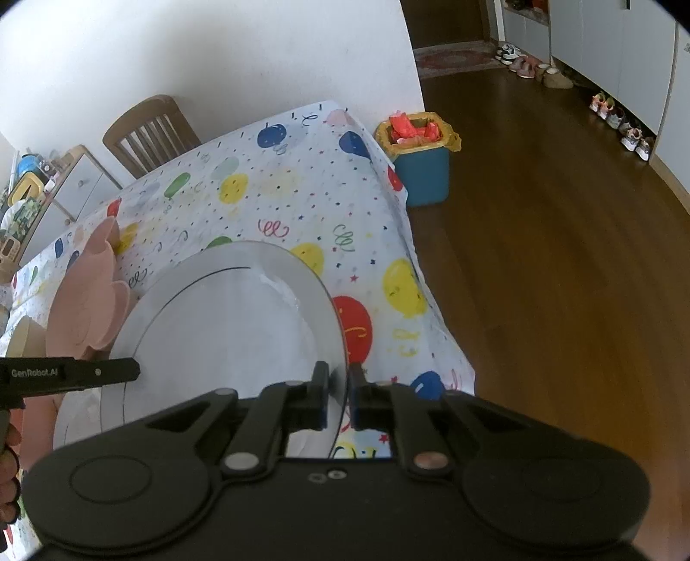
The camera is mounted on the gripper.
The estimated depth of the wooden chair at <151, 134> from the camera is 940 mm.
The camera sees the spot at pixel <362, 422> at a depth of 94 mm.
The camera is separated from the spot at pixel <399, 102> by 1007 mm.
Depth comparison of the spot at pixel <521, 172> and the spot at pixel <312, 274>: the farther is the spot at pixel <521, 172>.
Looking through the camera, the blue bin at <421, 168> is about 1030 mm away.
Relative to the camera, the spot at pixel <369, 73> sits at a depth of 903 mm.
